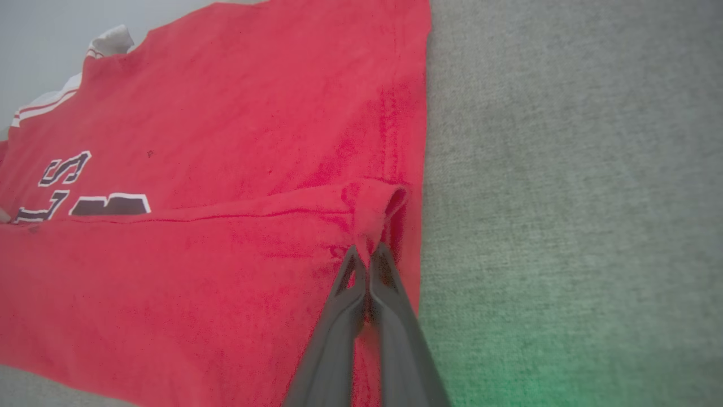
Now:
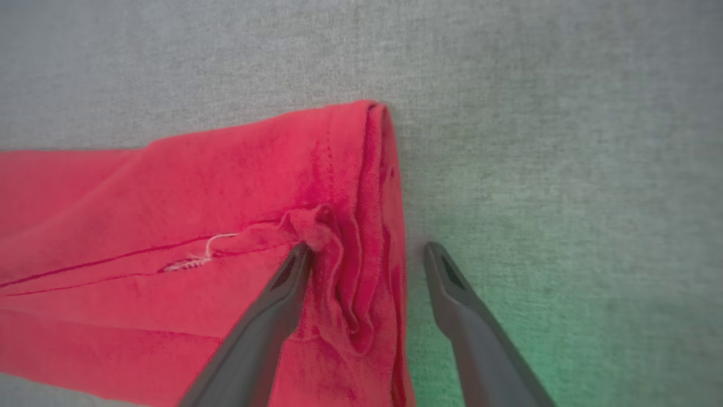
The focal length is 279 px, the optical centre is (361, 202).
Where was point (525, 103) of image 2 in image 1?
[550, 260]
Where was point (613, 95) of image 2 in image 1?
[640, 245]
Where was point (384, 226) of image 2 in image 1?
moved
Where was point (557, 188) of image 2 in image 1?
[606, 354]
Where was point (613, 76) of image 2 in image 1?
[635, 224]
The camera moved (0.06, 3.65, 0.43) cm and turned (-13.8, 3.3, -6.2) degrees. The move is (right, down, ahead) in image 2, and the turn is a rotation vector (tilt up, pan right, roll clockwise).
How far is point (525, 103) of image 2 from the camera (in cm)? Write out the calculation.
Same point in image 1: (550, 260)
Lens distortion: small
Without the rotation = (550, 260) rotated by (13.8, -3.3, 6.2) degrees = (519, 209)
Parallax in y = 209 - 103 = 106 px
Pixels from centre = 209 - 202 = 7 px
Depth = (focal length * move down - pixels from centre * move ahead) / parallax = (279 * 3.65 - 7 * 0.43) / 106 = (1018.35 - 3.01) / 106 = 1015.34 / 106 = 9.6 cm
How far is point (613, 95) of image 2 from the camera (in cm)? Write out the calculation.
Same point in image 1: (640, 245)
Lens distortion: too large to triangulate
Depth by eye ~ 8.8 cm
